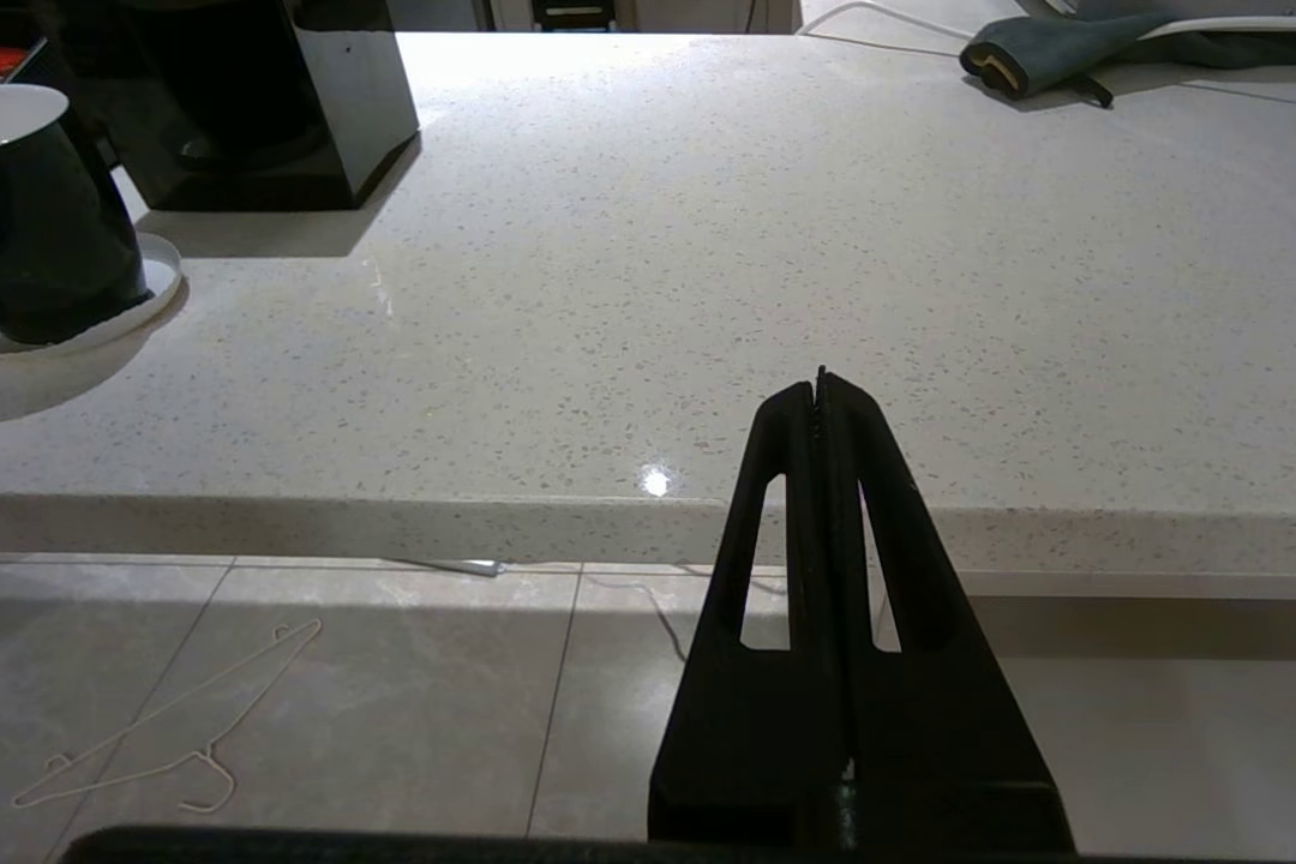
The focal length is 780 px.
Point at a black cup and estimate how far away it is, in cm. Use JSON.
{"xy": [64, 283], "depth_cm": 34.5}
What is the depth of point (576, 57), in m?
0.60
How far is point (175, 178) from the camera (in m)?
0.43
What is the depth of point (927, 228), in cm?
42.2
